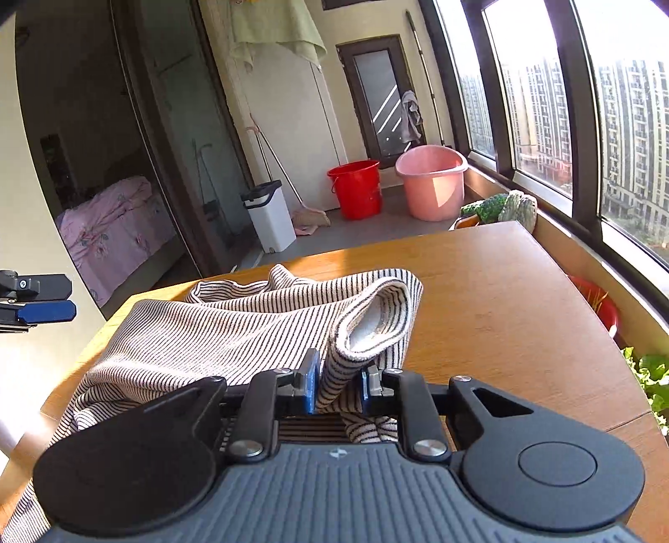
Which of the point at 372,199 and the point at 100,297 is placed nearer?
the point at 100,297

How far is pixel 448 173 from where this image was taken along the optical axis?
1469 millimetres

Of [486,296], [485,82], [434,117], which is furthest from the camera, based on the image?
[434,117]

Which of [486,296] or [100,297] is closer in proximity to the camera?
[486,296]

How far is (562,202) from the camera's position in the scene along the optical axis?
916 mm

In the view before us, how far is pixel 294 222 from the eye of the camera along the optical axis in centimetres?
200.0

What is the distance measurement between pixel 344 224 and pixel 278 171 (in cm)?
60.7

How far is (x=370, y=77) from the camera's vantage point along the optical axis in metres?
1.766

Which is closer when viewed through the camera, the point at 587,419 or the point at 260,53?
the point at 587,419

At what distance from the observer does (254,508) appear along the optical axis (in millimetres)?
43

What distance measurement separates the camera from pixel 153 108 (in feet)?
3.514

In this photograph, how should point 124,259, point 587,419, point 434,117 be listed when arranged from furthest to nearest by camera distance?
point 434,117 > point 124,259 > point 587,419

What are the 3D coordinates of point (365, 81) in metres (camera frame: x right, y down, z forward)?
(0.169, -1.374, 1.784)

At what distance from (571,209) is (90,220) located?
2100mm

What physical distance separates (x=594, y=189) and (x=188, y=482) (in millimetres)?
1113

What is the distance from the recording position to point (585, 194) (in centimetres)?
73.5

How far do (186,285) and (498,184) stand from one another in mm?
1459

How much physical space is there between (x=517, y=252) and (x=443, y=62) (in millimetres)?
2010

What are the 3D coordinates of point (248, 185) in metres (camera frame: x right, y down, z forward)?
(-0.657, -0.713, 2.089)

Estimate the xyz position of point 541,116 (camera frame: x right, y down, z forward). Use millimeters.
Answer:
(804, -673, 922)

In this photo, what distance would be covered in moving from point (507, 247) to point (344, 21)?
2.129 metres

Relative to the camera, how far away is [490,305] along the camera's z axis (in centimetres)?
21.8

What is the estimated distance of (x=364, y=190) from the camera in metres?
1.827
